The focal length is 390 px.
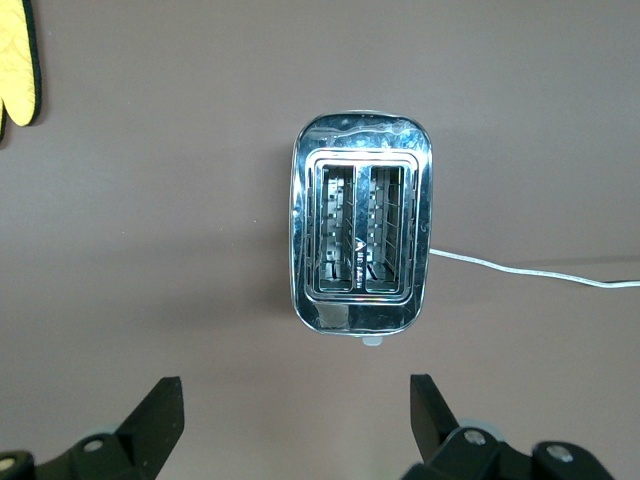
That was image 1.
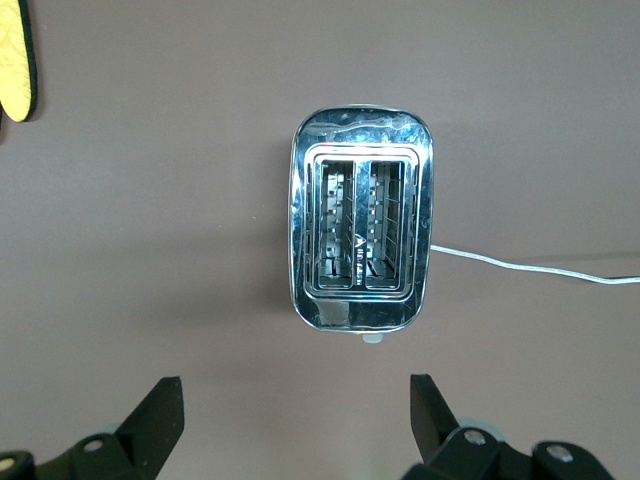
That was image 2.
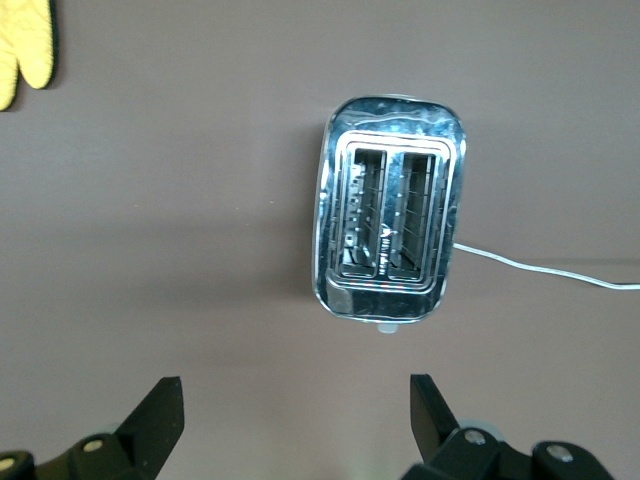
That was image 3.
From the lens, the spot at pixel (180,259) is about 611 millimetres away.
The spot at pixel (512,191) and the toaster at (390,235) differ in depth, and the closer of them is the toaster at (390,235).
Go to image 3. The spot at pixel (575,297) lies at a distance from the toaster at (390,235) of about 405 millimetres.
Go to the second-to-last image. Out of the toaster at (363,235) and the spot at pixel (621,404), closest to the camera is the toaster at (363,235).
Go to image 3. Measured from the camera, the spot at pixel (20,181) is 588 millimetres away.
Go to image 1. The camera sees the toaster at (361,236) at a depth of 422 millimetres.
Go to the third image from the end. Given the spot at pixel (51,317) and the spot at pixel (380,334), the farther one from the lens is the spot at pixel (51,317).
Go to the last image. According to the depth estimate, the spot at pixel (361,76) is 563 millimetres from the camera.
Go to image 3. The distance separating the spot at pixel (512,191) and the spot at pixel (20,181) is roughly 756 millimetres.
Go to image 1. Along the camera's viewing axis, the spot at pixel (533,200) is 594 millimetres out.
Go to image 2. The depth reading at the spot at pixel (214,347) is 631 millimetres.
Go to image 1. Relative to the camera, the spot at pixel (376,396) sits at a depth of 644 millimetres.
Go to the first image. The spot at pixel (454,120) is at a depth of 578 millimetres.
